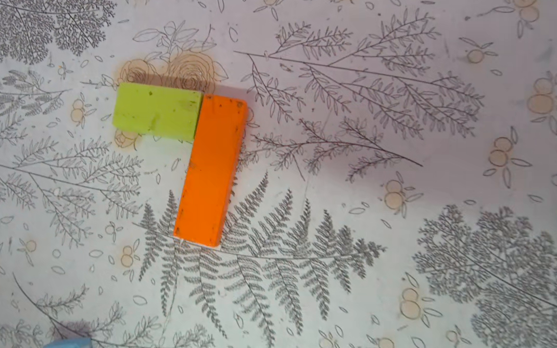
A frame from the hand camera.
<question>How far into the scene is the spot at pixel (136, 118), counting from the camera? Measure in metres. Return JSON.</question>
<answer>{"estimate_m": 0.229}</answer>
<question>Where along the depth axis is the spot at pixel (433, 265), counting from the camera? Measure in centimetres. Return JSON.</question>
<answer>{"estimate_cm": 21.9}</answer>
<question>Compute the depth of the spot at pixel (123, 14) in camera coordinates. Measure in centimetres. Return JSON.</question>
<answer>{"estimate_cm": 25.7}</answer>
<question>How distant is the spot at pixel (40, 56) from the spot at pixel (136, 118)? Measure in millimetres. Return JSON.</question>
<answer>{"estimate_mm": 109}</answer>
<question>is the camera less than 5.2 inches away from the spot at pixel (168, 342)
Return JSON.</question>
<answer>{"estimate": false}</answer>
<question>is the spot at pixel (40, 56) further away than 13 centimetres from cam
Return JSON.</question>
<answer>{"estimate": true}</answer>
